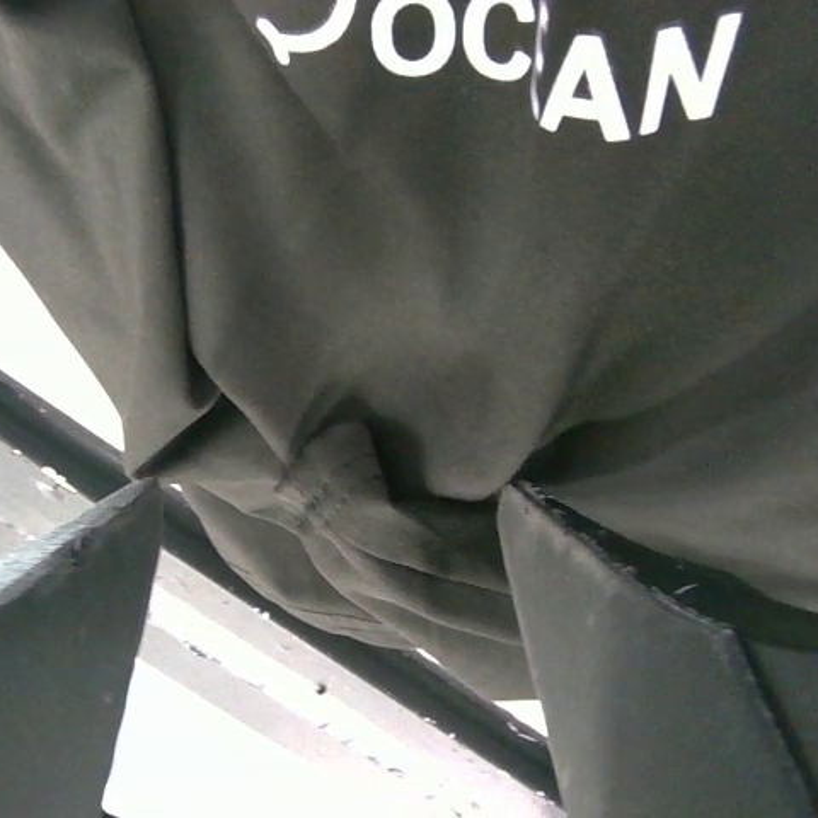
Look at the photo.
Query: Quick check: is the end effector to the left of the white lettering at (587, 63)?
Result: yes
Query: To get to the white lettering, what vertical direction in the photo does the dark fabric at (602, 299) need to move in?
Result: up
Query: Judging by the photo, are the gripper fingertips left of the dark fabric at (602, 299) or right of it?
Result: left
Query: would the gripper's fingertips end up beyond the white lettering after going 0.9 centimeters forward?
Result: no
